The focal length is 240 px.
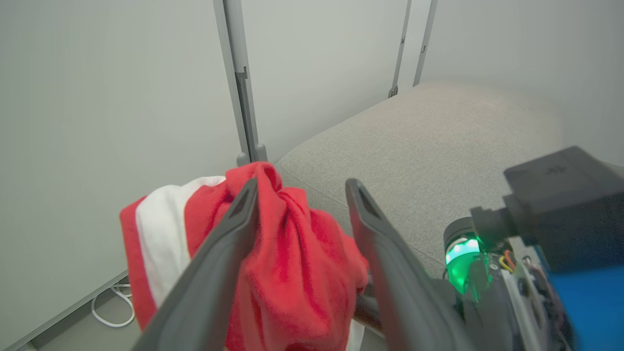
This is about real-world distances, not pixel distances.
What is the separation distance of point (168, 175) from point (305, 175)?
38.0 centimetres

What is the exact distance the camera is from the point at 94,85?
17.39 inches

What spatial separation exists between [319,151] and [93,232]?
1.819ft

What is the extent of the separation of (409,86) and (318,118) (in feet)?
2.268

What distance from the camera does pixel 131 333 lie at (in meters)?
0.559

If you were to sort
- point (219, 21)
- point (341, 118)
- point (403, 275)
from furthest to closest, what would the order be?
point (341, 118) > point (219, 21) > point (403, 275)

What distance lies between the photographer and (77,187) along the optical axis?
0.476 metres

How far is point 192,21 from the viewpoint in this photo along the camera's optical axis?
1.756 ft

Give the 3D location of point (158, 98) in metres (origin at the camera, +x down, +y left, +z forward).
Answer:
(-0.160, 0.351, 0.538)

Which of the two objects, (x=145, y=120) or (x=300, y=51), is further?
(x=300, y=51)

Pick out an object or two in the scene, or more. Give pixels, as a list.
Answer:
- cloth [292,263]

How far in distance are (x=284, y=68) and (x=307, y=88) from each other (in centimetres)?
14.5

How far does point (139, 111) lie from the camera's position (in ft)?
1.702

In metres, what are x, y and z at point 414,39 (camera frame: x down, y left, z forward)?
(-0.678, -0.542, 1.245)

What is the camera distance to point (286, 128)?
0.912 metres

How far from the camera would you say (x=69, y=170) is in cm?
45.6

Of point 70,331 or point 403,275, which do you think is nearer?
point 403,275

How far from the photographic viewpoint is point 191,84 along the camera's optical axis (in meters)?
0.587
